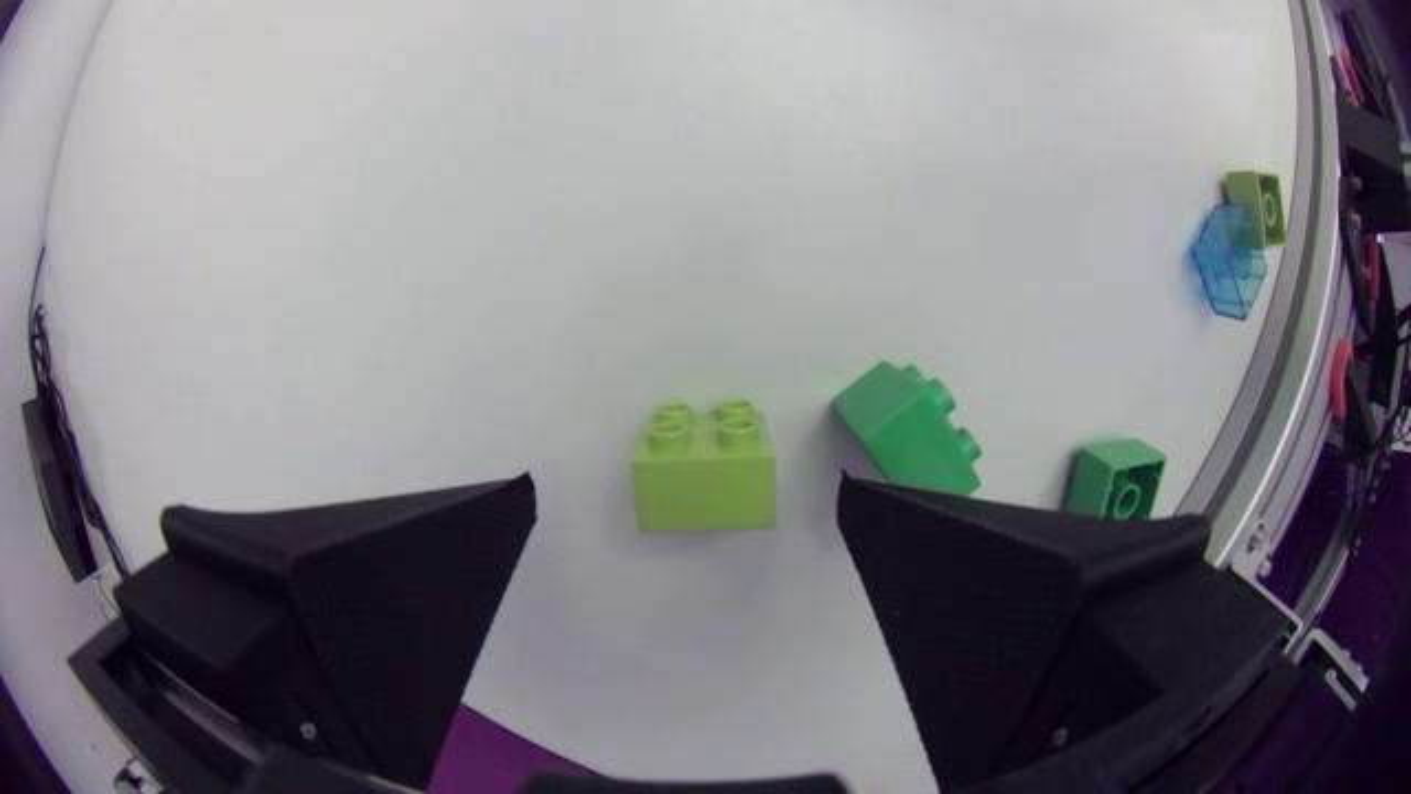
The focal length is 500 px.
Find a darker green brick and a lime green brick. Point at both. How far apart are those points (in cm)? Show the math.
Darker green brick: at (909, 431), depth: about 10.1 cm
Lime green brick: at (706, 462), depth: about 10.4 cm
Offset across the image: about 4.5 cm
Depth offset = 10.4 - 10.1 = 0.3 cm
Distance = sqrt(offset across the image^2 + depth offset^2) = sqrt(4.5^2 + 0.3^2) = 4.5 cm
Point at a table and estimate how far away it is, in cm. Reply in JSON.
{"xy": [442, 221], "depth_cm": 13.0}
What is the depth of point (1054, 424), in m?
0.129
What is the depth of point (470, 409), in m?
0.141
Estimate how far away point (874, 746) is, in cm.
16.3
